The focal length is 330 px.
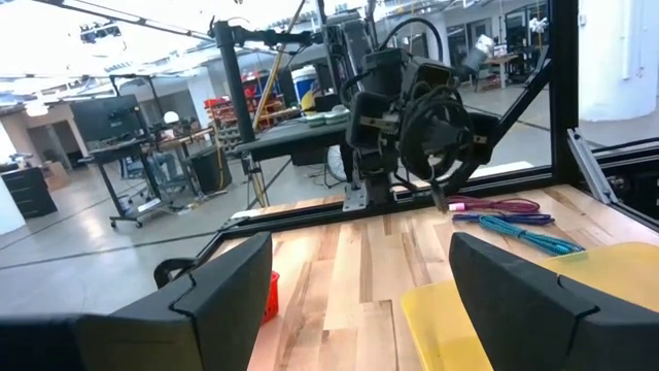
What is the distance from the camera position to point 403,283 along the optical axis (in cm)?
46.2

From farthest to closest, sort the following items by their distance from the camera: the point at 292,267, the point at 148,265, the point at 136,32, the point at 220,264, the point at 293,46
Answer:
the point at 136,32 → the point at 148,265 → the point at 293,46 → the point at 292,267 → the point at 220,264

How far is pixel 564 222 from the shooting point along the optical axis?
20.31 inches

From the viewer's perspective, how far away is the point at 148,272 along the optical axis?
2.563 meters

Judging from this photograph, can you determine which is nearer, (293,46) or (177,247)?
(293,46)

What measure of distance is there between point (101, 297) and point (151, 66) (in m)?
3.229

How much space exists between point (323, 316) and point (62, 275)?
3409mm

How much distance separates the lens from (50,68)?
430.1cm

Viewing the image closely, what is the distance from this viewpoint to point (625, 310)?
0.194ft

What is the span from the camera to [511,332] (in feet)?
0.250

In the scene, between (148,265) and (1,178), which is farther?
(1,178)

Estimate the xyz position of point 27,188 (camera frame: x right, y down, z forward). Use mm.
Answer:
(-4122, -6, 4454)

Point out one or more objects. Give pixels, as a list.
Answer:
- black coiled cable (441, 131)

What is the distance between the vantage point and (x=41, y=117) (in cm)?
463.3

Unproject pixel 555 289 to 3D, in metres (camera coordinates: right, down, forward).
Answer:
(0.046, 0.021, 0.068)

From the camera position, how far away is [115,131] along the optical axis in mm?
3450

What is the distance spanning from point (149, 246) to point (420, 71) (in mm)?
3283

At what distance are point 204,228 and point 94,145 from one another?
145.8 cm
